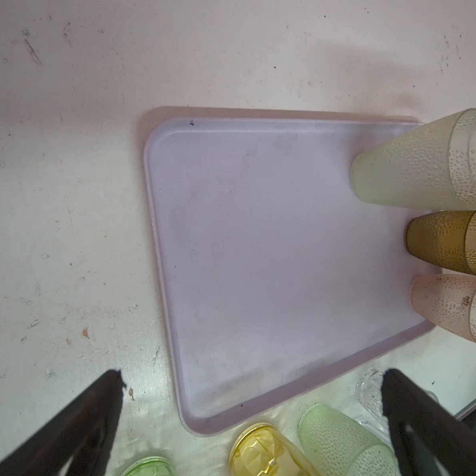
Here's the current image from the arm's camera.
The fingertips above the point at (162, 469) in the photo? Yes.
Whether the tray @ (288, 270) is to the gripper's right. Yes.
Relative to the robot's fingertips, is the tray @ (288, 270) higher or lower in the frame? Higher.
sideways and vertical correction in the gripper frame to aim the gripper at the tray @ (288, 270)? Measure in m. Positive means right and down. (0.040, 0.073)
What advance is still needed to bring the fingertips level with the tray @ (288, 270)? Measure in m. 0.178
